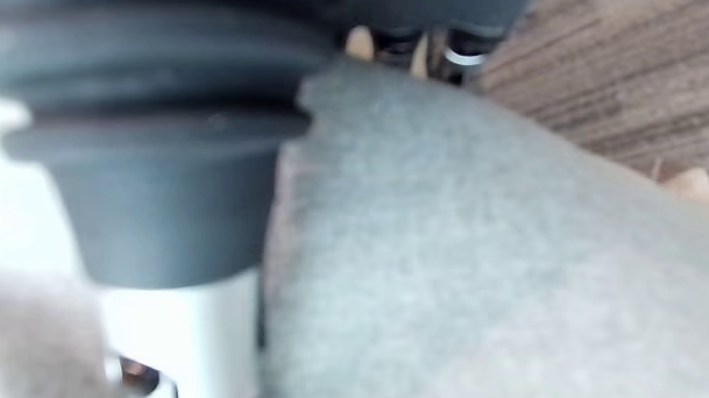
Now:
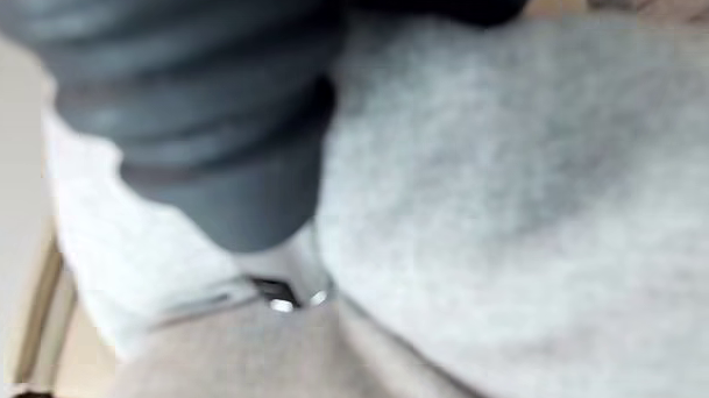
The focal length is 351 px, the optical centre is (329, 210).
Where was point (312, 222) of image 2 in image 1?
moved
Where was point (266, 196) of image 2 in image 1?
moved
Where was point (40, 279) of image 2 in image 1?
out of view
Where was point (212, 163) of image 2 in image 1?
moved
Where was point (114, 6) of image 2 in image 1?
moved
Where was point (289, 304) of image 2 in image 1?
moved
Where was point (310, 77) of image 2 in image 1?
on the gripper
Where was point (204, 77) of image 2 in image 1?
moved
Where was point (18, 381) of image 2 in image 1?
out of view
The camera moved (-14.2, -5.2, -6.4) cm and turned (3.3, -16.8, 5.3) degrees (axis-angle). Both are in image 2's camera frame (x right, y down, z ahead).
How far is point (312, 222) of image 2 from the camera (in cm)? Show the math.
In image 1: it moved, so can't triangulate
Estimated depth ≈ 7.7 cm
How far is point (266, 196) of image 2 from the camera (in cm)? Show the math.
In image 1: it moved, so can't triangulate
Estimated depth ≈ 6.2 cm
